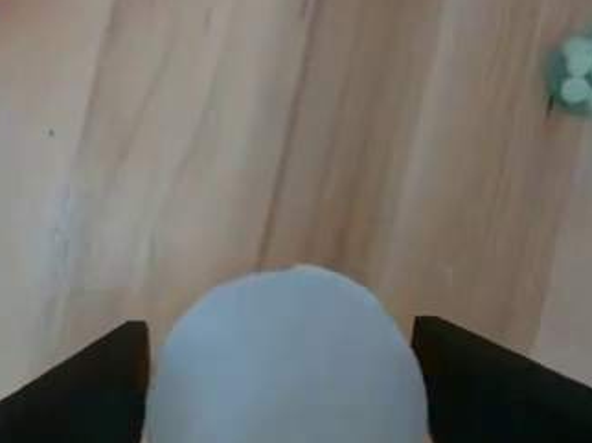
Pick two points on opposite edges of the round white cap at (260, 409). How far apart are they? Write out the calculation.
Real size ≈ 4.4 cm
Opposite edges: (148, 409), (425, 409)
Size in the image = 425 − 148 = 277 px
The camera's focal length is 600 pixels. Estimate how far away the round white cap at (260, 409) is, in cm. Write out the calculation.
Depth = focal length × real size / size in the image = 600 × 4.4 / 277 = 9.5 cm
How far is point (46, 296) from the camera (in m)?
0.16
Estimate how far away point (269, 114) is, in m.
0.16
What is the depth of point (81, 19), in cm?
16.4
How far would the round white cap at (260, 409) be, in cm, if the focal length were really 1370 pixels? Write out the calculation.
Depth = focal length × real size / size in the image = 1370 × 4.4 / 277 = 21.8 cm
